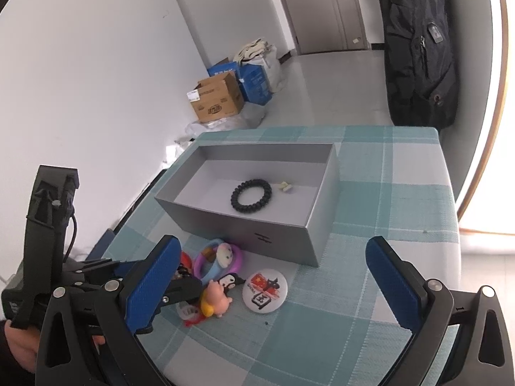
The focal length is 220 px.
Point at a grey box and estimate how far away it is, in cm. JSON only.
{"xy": [291, 228], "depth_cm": 14.7}
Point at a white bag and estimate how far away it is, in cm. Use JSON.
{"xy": [267, 60], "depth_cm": 144.6}
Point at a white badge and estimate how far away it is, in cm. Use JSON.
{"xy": [265, 288], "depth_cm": 17.0}
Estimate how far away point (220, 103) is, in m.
1.164
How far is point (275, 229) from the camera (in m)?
0.155
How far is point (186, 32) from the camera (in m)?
1.104
